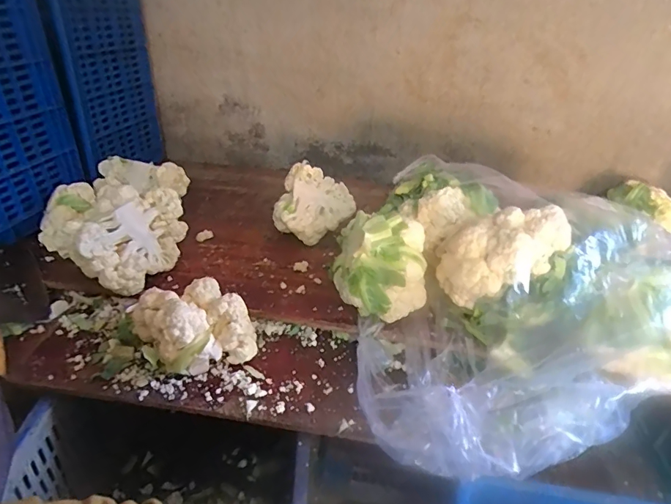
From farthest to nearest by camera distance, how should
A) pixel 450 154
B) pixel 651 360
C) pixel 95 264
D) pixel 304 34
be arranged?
pixel 450 154 > pixel 304 34 > pixel 95 264 > pixel 651 360

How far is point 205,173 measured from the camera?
1.200 meters

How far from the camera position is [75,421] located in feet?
2.065

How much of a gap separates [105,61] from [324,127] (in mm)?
538

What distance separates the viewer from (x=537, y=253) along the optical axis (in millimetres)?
583

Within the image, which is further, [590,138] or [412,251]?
[590,138]

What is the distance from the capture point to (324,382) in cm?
60.5

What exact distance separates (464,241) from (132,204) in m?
0.526

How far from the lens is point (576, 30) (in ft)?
3.166

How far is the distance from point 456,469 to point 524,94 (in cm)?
87.7

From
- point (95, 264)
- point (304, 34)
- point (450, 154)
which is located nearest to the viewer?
point (95, 264)

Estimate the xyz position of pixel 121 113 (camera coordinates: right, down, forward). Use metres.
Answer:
(-0.515, -0.333, 1.059)

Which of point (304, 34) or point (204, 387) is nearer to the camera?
point (204, 387)

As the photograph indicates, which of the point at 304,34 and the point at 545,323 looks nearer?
the point at 545,323

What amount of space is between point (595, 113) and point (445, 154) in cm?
35.0

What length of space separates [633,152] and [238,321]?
1039 mm

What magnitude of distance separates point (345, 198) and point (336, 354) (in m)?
0.364

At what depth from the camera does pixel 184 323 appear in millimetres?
555

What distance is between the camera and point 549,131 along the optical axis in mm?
1052

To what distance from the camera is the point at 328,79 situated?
3.522 ft

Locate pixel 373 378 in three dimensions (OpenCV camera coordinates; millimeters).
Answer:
(50, 167, 580)

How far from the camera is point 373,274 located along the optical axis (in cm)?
62.4

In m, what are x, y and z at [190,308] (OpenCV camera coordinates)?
(-0.189, 0.073, 0.572)
